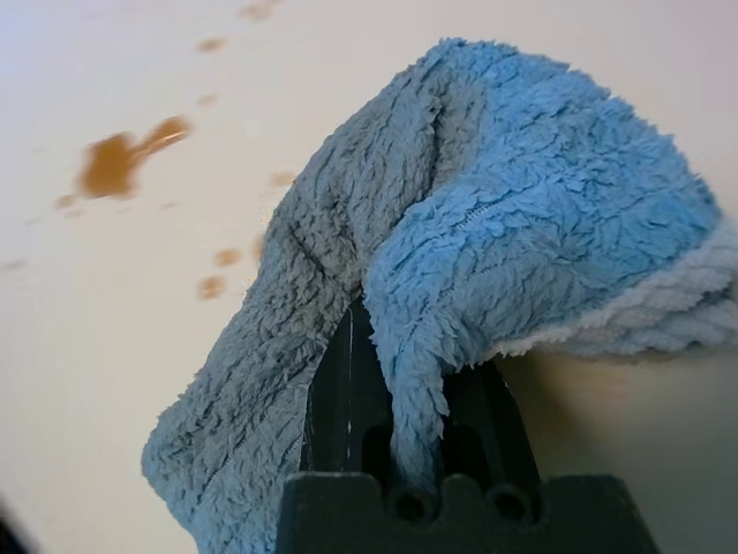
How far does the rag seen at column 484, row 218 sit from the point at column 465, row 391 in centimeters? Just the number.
3.2
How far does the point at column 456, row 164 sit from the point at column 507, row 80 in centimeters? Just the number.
2.2
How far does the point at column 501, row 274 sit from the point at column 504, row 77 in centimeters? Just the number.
4.9
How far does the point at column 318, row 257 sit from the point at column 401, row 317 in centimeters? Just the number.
4.0
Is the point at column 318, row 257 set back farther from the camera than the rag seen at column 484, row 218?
Yes.
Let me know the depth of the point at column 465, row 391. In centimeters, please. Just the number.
8.3
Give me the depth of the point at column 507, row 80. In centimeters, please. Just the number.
10.2
